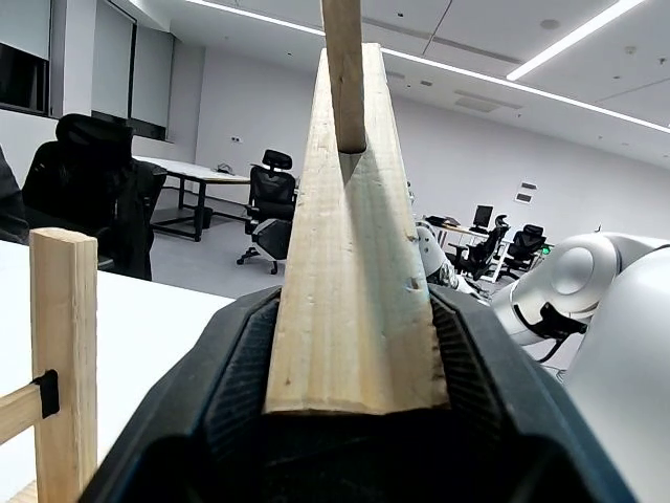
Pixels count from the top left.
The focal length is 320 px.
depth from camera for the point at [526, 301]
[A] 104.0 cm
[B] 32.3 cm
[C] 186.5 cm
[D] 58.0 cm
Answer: B
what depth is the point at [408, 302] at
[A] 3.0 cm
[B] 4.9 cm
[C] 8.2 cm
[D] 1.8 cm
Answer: C
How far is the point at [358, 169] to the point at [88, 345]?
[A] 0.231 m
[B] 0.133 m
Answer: A
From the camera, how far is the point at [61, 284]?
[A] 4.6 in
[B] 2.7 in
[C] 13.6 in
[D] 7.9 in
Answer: D
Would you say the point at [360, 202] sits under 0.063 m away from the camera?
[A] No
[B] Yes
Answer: A
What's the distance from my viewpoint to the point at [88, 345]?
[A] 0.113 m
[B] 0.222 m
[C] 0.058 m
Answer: B
